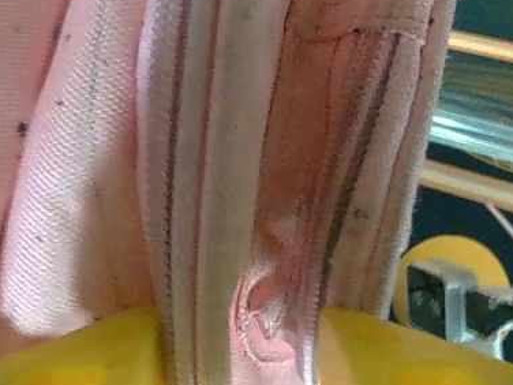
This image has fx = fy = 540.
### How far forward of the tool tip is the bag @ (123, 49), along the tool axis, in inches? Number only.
0.3

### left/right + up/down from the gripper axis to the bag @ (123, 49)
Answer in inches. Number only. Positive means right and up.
(-0.7, 1.9)

